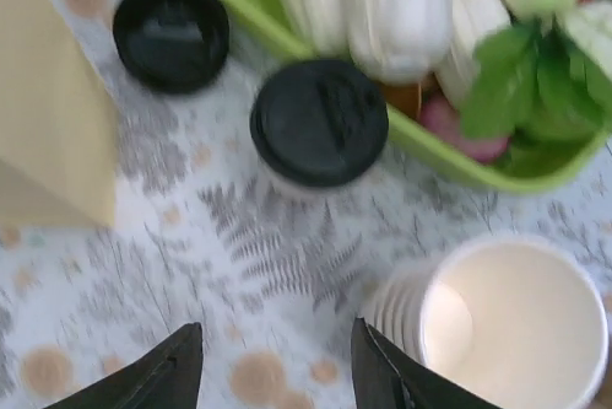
### From the fingertips, how far forward (along the gripper axis) is the green tray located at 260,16? Reply in plain English.
Roughly 284mm.

### State the lateral offset of the green tray with respect to the gripper tips. Reply in plain English.
Looks like 15mm left.

### How far should I advance the hand so its fingertips are level with the black lid located at 171,26? Reply in plain English.
Roughly 329mm ahead of the tips.

### Should you shift left or right to be lined up with the black lid located at 171,26? Reply in plain English.
Left, judging by the image.

